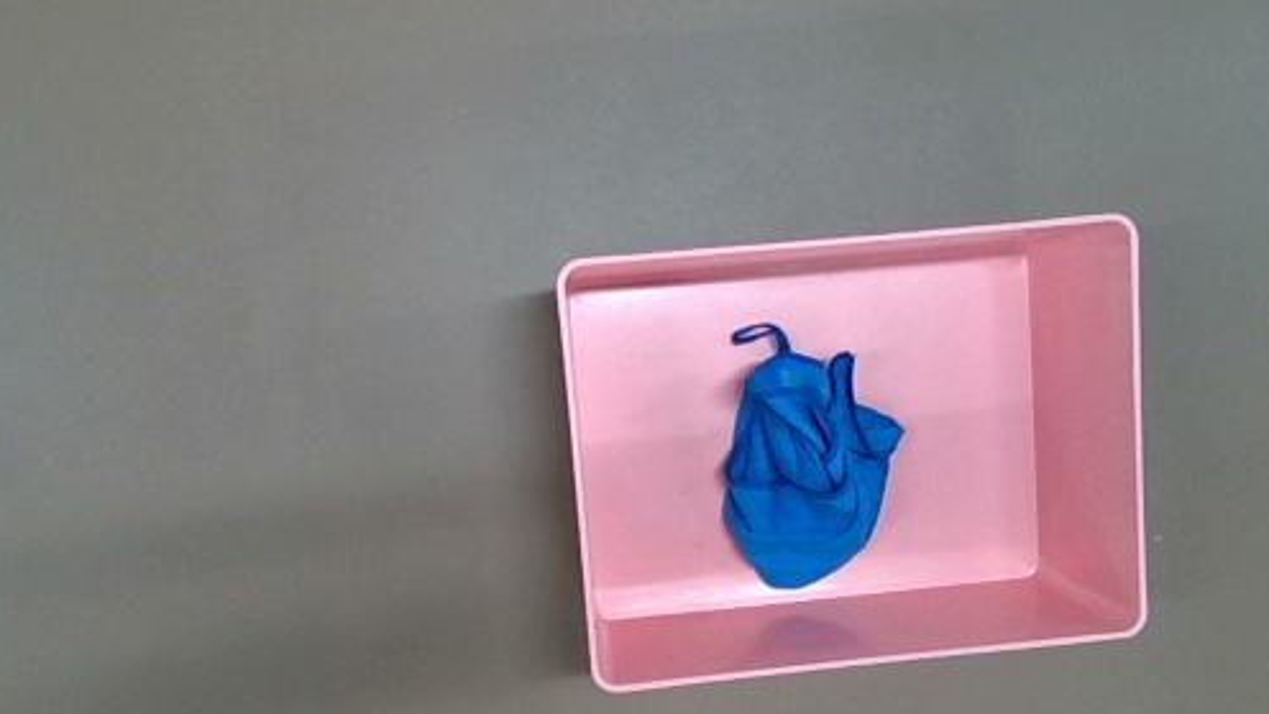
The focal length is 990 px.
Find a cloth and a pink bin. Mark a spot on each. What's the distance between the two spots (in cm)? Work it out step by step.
Cloth: at (809, 467), depth ≈ 61.0 cm
Pink bin: at (991, 333), depth ≈ 63.7 cm
Gap in the image plane ≈ 15.1 cm
Depth gap = 63.7 − 61.0 = 2.7 cm
Total distance = √(gap in the image plane² + depth gap²) = √(15.1² + 2.7²) = 15.3 cm
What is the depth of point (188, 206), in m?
0.611
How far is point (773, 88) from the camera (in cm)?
61.5
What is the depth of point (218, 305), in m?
0.619
